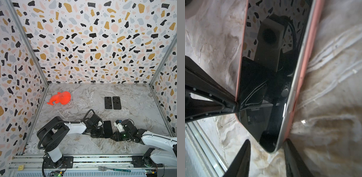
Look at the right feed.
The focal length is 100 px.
Vertical offset of the thin salmon-pink rubbery case located at column 304, row 68 w.r.t. gripper axis, end-effector frame. In metres, please. No need to be exact.
=> up by 0.06
left or right to line up w/ the thin salmon-pink rubbery case located at column 304, row 68?
=> right
